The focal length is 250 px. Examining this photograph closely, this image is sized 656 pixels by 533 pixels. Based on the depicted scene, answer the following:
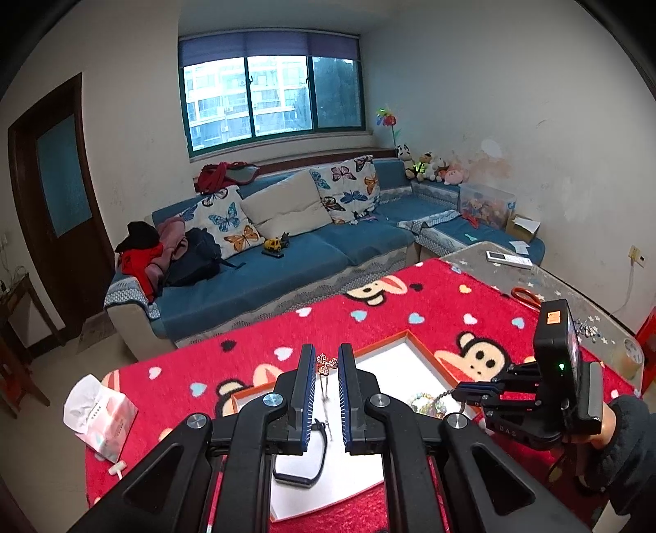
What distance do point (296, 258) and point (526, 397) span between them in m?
1.29

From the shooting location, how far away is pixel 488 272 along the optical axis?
1.922ft

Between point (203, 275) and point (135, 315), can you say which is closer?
point (135, 315)

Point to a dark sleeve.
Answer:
[627,443]

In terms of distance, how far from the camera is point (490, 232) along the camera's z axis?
147.1 centimetres

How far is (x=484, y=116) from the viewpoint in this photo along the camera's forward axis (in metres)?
1.41

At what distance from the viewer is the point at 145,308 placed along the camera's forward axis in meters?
0.99

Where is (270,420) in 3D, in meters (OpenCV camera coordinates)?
(-0.018, 0.042, 0.069)

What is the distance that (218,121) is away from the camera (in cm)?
194.2

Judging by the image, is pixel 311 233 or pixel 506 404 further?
pixel 311 233

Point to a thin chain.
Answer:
(325, 398)

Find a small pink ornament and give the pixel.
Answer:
(327,364)

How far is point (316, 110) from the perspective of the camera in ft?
7.64

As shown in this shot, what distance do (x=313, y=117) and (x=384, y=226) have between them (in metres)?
1.70

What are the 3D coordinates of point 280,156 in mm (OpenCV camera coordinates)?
(-485, -1302, 2284)

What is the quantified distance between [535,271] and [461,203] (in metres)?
1.41

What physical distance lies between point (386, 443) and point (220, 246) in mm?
1575

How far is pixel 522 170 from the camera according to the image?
134.5 centimetres

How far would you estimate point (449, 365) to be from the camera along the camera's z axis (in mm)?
373

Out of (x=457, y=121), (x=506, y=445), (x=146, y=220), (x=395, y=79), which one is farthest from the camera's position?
(x=395, y=79)
